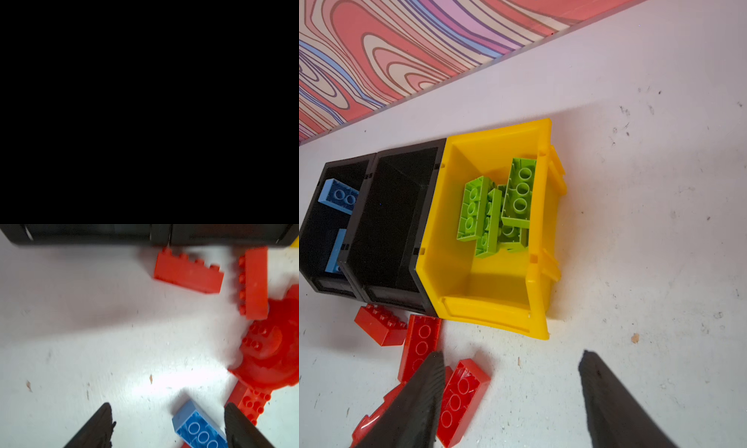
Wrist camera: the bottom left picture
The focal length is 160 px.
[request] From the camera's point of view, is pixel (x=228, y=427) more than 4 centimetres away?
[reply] yes
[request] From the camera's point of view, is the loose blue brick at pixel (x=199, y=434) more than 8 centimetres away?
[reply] yes
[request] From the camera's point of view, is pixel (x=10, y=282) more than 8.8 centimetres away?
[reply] yes
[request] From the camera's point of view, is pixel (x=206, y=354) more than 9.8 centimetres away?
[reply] yes
